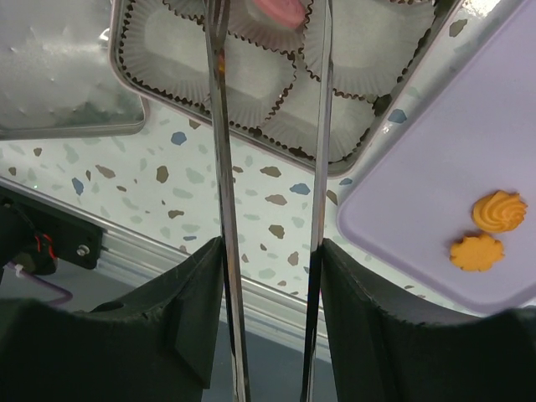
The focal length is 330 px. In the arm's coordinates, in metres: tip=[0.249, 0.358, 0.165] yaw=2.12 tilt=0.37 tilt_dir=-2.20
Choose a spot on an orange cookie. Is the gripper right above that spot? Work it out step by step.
Orange cookie: pixel (477, 253)
Where the gripper would land: (295, 155)
Error right in the image ≈ 0.169 m
Error up in the image ≈ -0.099 m
Image right, in the arm's axes = (cos(yaw), sin(yaw)) = (cos(2.12), sin(2.12)) = (-0.522, 0.853)
Image up, in the arm's axes = (-sin(yaw), cos(yaw)) = (-0.853, -0.522)
Move = error right × image right + error up × image up = 0.169 × (-0.522, 0.853) + (-0.099) × (-0.853, -0.522) = (-0.004, 0.196) m
New position = tip + move = (0.249, 0.358) + (-0.004, 0.196) = (0.245, 0.554) m
Length of the move = √((-0.004)² + 0.196²) = 0.196 m
Lined up (within 0.02 m)? 0.196 ≥ 0.02, so no
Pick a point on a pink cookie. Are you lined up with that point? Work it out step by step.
Pink cookie: pixel (287, 12)
Where the gripper would land: (295, 155)
Error right in the image ≈ -0.009 m
Error up in the image ≈ 0.092 m
Image right, in the arm's axes = (cos(yaw), sin(yaw)) = (cos(2.12), sin(2.12)) = (-0.522, 0.853)
Image up, in the arm's axes = (-sin(yaw), cos(yaw)) = (-0.853, -0.522)
Move = error right × image right + error up × image up = -0.009 × (-0.522, 0.853) + 0.092 × (-0.853, -0.522) = (-0.074, -0.056) m
New position = tip + move = (0.249, 0.358) + (-0.074, -0.056) = (0.175, 0.302) m
Length of the move = √((-0.074)² + (-0.056)²) = 0.093 m
Lined up (within 0.02 m)? 0.093 ≥ 0.02, so no
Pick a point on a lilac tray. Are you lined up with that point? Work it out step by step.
Lilac tray: pixel (470, 148)
Where the gripper would land: (295, 155)
Error right in the image ≈ 0.137 m
Error up in the image ≈ -0.002 m
Image right, in the arm's axes = (cos(yaw), sin(yaw)) = (cos(2.12), sin(2.12)) = (-0.522, 0.853)
Image up, in the arm's axes = (-sin(yaw), cos(yaw)) = (-0.853, -0.522)
Move = error right × image right + error up × image up = 0.137 × (-0.522, 0.853) + (-0.002) × (-0.853, -0.522) = (-0.070, 0.118) m
New position = tip + move = (0.249, 0.358) + (-0.070, 0.118) = (0.179, 0.476) m
Length of the move = √((-0.070)² + 0.118²) = 0.137 m
Lined up (within 0.02 m)? 0.137 ≥ 0.02, so no
